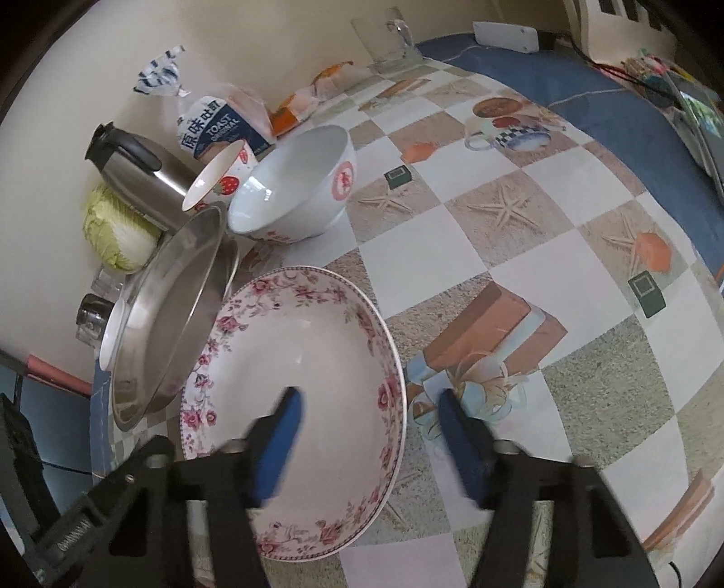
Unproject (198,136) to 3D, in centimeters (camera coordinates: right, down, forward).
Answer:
(-26.0, -28.1, 30.0)

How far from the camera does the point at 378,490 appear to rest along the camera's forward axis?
105mm

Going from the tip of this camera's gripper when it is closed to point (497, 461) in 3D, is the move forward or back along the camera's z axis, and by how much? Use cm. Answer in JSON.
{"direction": "back", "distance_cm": 6.1}

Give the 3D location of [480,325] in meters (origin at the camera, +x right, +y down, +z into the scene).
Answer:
(0.059, 0.004, 0.136)

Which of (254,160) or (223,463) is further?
(254,160)

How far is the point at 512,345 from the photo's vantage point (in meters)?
0.125

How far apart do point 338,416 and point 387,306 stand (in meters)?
0.070

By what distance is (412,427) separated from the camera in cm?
13.3

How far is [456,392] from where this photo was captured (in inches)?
5.10

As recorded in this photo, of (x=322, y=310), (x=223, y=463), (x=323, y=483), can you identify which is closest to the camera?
(x=223, y=463)

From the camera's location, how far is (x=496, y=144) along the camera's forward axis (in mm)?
172

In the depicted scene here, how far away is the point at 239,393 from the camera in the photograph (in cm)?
18.6

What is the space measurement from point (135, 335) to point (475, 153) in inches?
15.71

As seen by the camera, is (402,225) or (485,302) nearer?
(485,302)

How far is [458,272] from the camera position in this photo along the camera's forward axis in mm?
152

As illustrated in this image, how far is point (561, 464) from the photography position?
0.063 meters

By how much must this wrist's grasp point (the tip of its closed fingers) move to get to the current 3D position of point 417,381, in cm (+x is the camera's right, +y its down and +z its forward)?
(2.5, -0.4, 1.1)

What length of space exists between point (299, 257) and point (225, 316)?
0.249ft

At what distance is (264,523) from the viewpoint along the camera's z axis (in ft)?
0.427

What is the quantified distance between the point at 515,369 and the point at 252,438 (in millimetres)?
118

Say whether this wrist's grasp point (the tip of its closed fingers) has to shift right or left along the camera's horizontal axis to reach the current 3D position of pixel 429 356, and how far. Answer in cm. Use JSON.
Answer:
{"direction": "right", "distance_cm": 3.2}

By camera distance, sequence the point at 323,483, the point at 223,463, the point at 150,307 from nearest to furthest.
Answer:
the point at 223,463, the point at 323,483, the point at 150,307

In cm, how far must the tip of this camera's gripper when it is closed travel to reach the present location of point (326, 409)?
4.1

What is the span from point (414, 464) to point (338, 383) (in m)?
0.063

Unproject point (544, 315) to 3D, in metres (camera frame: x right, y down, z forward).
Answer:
(0.091, -0.001, 0.122)

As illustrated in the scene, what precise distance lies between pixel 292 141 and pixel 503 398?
253 mm

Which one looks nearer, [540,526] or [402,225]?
[540,526]
